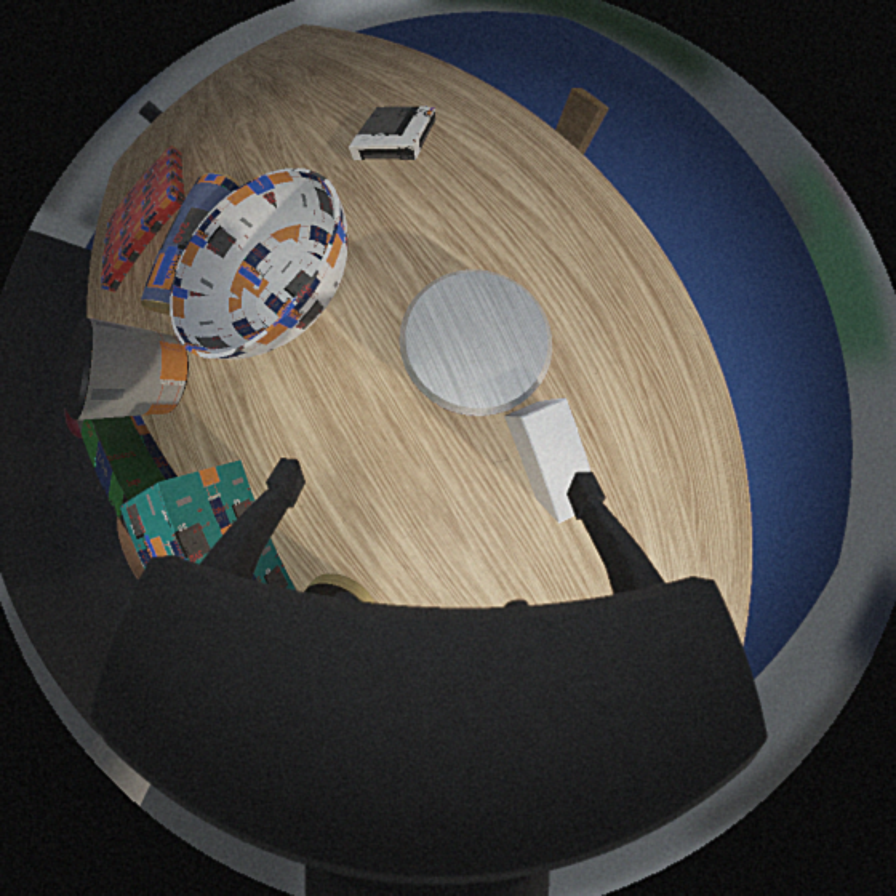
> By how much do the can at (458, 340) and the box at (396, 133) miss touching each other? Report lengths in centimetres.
14.0 centimeters
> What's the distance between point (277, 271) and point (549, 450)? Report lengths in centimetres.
22.9 centimeters
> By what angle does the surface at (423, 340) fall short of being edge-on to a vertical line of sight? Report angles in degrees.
90°
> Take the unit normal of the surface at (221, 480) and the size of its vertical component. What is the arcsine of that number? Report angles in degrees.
0°
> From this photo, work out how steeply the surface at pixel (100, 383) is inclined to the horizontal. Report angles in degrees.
90°
